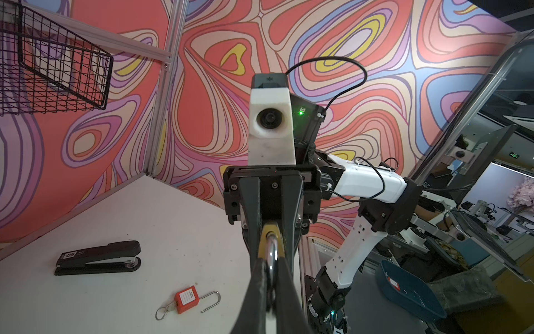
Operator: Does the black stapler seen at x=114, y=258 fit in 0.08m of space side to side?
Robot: yes
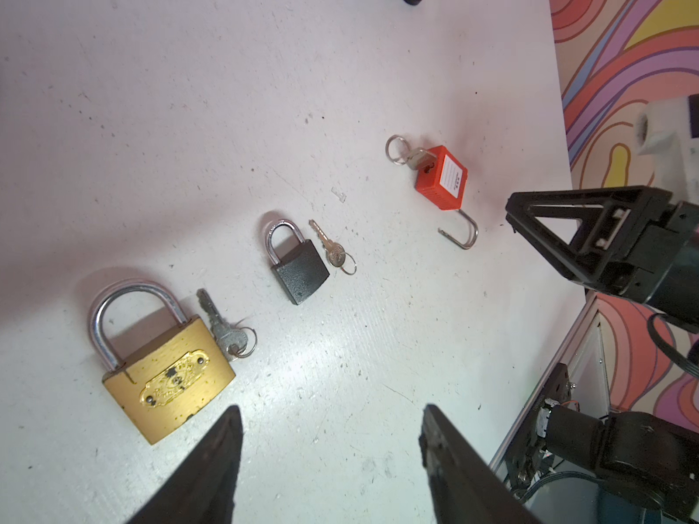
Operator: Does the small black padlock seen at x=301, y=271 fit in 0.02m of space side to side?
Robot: no
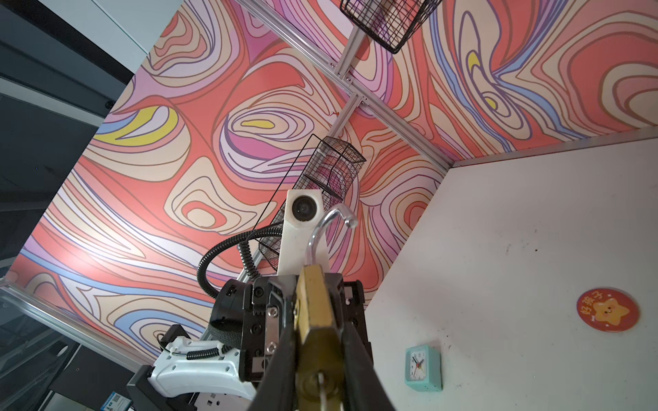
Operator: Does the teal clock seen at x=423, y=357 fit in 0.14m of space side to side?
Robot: yes
